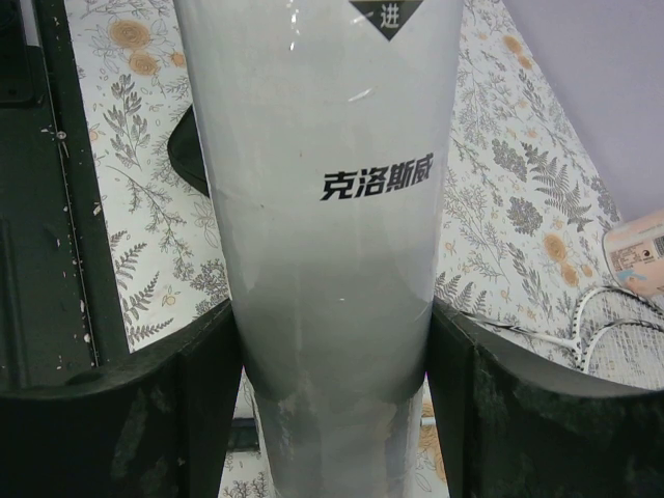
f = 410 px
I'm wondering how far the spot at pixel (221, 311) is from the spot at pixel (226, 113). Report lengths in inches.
2.6 inches
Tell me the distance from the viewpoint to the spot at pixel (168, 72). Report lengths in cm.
42.9 centimetres
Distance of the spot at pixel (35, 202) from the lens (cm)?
33.6 centimetres
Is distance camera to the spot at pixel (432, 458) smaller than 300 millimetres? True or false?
False
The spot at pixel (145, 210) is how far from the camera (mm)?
367 millimetres
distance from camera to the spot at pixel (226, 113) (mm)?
78 millimetres
